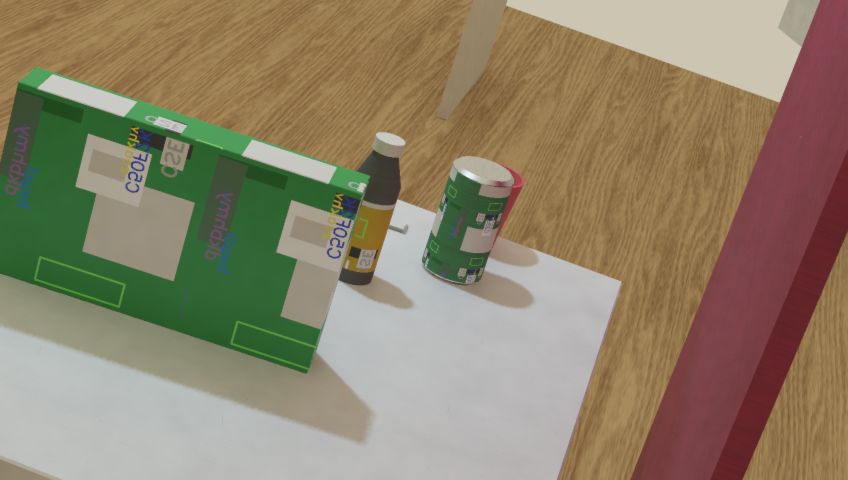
From where this photo was taken, how far away is the box @ <173, 218>? Give it in metres. Reply in plain English.
Answer:
The depth is 1.61 meters.
Estimate the true distance between the bottle @ <374, 209> and the box @ <173, 218>. Give it in metres. Reply in plain English.
Answer:
Around 0.27 meters.
I need the actual distance from the point at <379, 261> to the can @ <467, 220>, not the on-screen one. Give it in metres. Reply in plain English.
Answer:
They're about 0.10 meters apart.
In three-dimensional space, how far apart are the point at <326, 231> and the point at <126, 92>? Give it in metres. Reply in plain English.
Answer:
3.10 meters or so.
